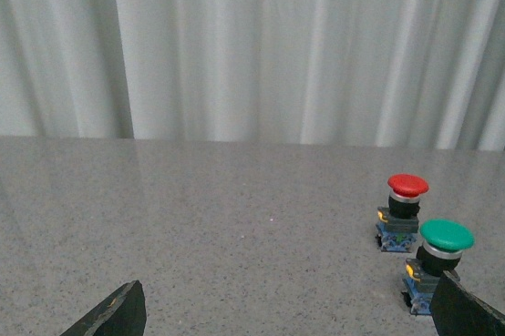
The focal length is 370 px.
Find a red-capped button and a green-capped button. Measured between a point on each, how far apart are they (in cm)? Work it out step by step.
Red-capped button: pixel (407, 185), depth ≈ 34.9 cm
Green-capped button: pixel (447, 235), depth ≈ 27.1 cm
Gap across the image ≈ 4.4 cm
Depth gap = 34.9 − 27.1 = 7.8 cm
Total distance = √(gap across the image² + depth gap²) = √(4.4² + 7.8²) = 9.0 cm
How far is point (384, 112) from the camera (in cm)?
65.2
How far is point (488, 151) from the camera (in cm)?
67.6
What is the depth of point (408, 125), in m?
0.673
